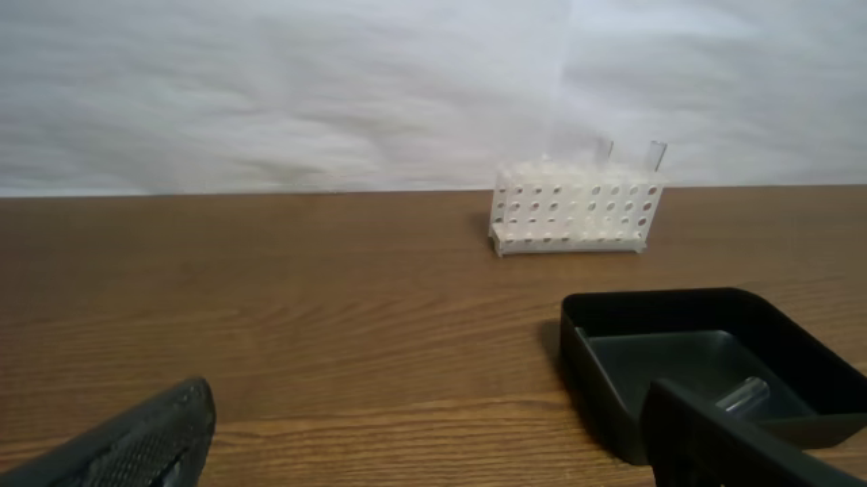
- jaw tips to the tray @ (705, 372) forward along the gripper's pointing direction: 21 cm
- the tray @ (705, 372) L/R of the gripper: right
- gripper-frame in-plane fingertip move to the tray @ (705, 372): right by 21 cm / down by 18 cm
